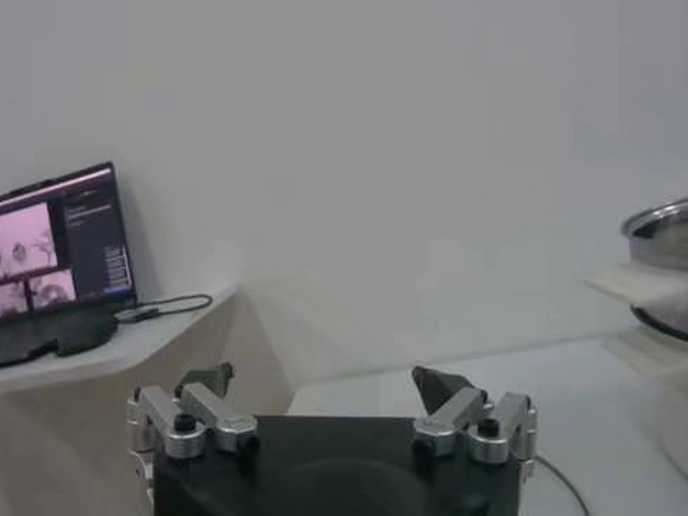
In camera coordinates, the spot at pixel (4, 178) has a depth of 866 millimetres.
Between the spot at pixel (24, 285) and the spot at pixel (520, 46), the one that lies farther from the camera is the spot at pixel (24, 285).
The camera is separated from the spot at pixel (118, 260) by 804 millimetres.
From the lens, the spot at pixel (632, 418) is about 525 millimetres away.
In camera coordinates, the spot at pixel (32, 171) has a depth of 854 millimetres.
